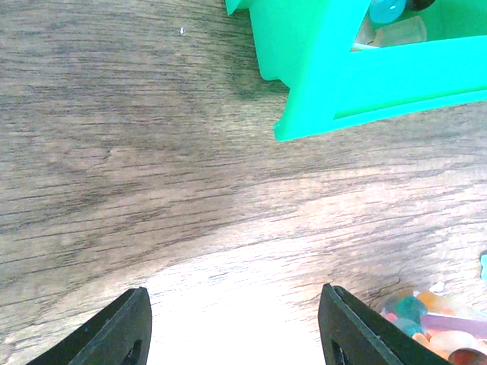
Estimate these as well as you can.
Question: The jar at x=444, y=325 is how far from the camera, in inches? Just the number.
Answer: 5.3

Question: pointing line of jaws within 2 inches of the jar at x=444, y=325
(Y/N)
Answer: N.

